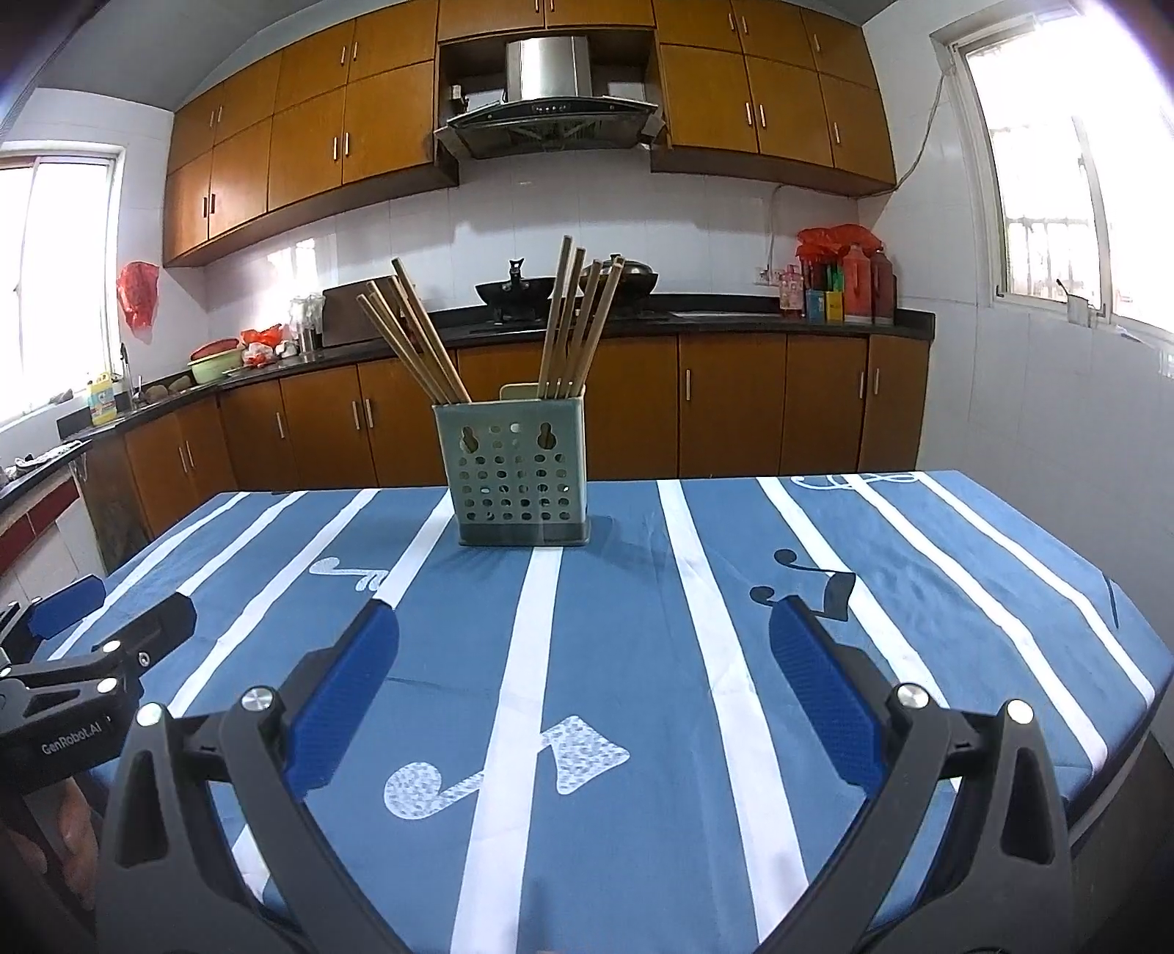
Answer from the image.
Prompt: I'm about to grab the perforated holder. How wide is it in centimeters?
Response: 12.9 cm

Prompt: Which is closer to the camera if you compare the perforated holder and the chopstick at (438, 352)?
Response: The chopstick

